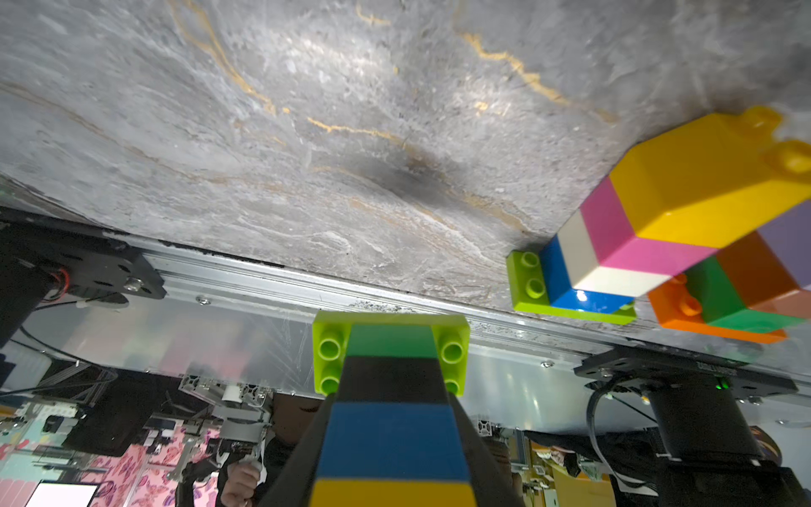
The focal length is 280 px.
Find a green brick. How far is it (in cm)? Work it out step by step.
Position in the image: (376, 340)
Endpoints: (349, 339), (434, 342)
Apparent size = sqrt((434 - 349)^2 + (342 - 339)^2) = 85 px
Real size ≈ 2.9 cm
Depth = focal length * real size / apparent size = 280 * 2.9 / 85 = 9.6 cm
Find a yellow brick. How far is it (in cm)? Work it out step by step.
Position in the image: (435, 490)
Endpoints: (312, 493), (472, 493)
Apparent size = 472 - 312 = 160 px
Real size ≈ 3.2 cm
Depth = focal length * real size / apparent size = 280 * 3.2 / 160 = 5.6 cm
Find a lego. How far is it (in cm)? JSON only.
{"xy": [705, 182], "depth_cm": 9.1}
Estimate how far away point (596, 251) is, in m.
0.124
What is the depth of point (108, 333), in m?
0.388
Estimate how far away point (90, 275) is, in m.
0.224
